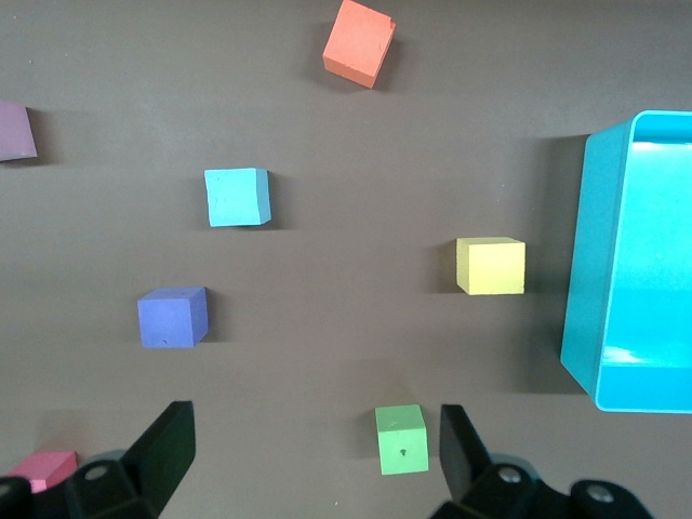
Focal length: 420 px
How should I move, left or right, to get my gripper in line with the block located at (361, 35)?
right
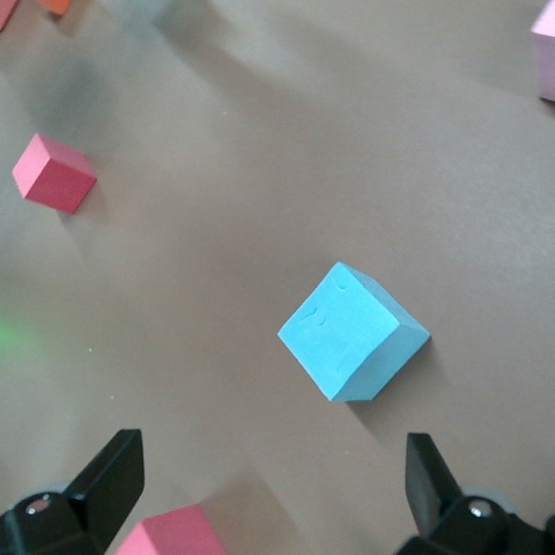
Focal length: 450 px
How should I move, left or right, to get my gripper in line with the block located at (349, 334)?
right
